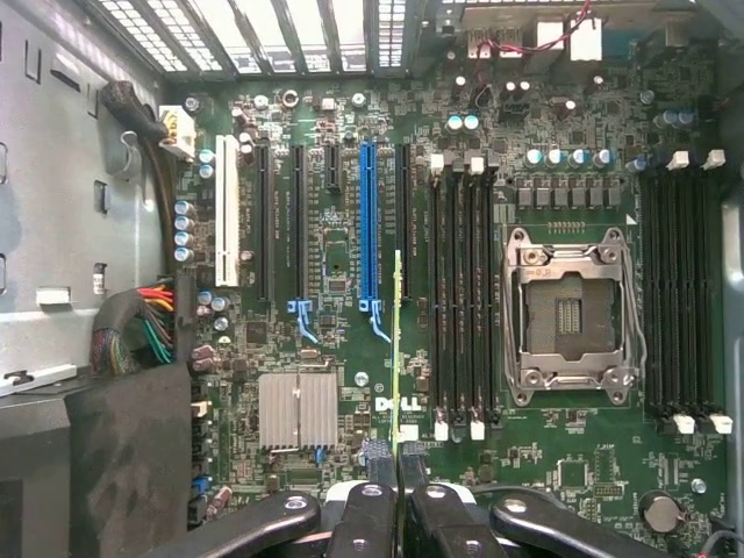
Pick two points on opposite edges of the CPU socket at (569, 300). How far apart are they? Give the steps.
True size ≈ 8.4 cm
Endpoints: (569, 245), (570, 390)
Size in the image = √((570 − 569)² + (390 − 245)²) = 145 px
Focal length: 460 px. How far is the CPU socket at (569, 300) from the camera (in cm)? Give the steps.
Distance from the camera = focal length × true size ÷ size in the image = 460 × 8.4 ÷ 145 = 26.6 cm
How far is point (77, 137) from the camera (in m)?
0.197
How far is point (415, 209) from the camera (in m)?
0.269
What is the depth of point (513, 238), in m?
0.268
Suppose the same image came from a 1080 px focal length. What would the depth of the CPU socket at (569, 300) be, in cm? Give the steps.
Distance from the camera = focal length × true size ÷ size in the image = 1080 × 8.4 ÷ 145 = 62.6 cm
